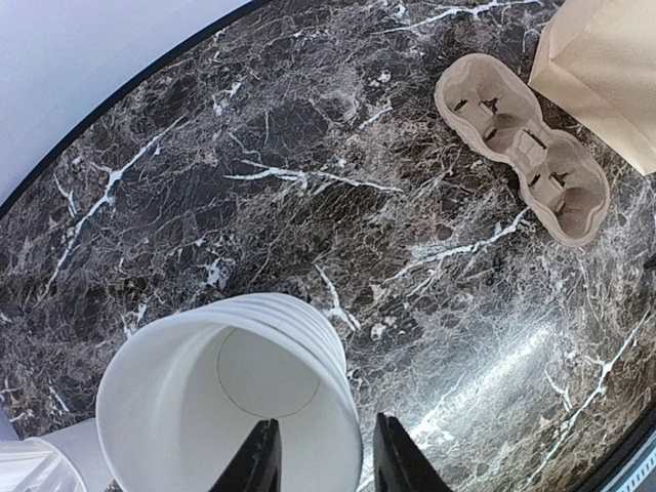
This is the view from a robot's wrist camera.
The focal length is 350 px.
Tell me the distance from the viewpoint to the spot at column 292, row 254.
about 32.3 centimeters

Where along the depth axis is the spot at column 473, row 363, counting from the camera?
about 30.8 centimeters

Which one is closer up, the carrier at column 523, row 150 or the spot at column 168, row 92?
the carrier at column 523, row 150

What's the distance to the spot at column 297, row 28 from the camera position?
about 34.6 centimeters

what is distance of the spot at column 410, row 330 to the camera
about 31.4 centimeters

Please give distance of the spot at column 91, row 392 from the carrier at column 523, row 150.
about 51.5 centimeters

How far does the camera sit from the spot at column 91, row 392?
about 31.6 centimeters

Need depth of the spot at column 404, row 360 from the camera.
about 31.1 centimeters

